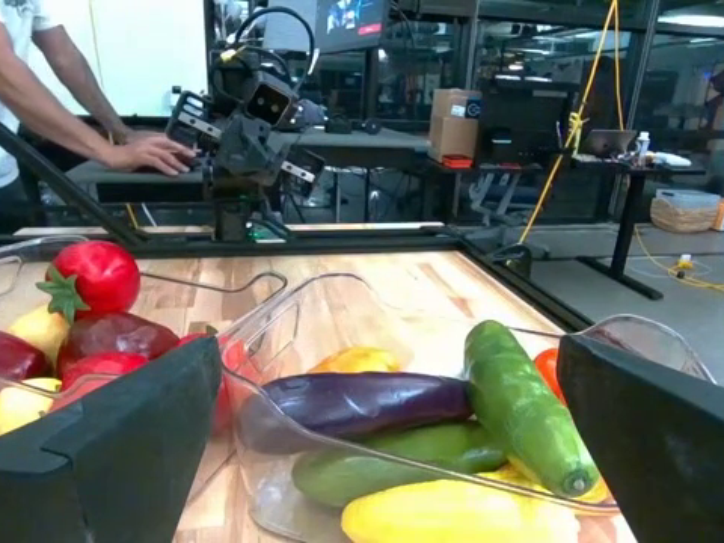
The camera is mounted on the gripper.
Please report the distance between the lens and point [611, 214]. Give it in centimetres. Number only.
427.4
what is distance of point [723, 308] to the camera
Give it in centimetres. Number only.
284.5
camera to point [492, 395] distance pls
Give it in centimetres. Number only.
25.4
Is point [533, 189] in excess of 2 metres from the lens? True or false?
True.
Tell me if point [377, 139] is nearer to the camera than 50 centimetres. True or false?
False.
